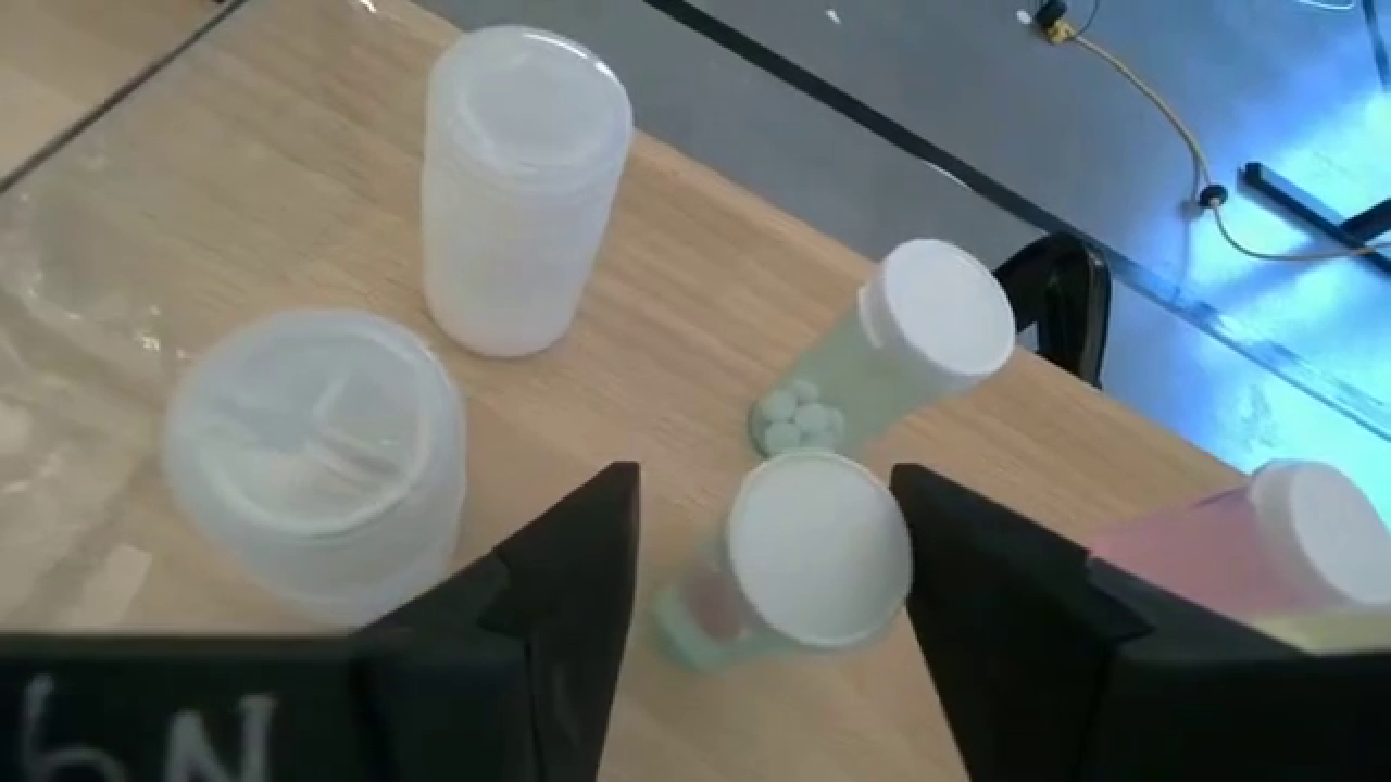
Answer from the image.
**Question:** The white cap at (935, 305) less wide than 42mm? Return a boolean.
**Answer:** true

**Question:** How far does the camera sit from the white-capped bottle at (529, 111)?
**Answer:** The camera is 106mm from the white-capped bottle at (529, 111).

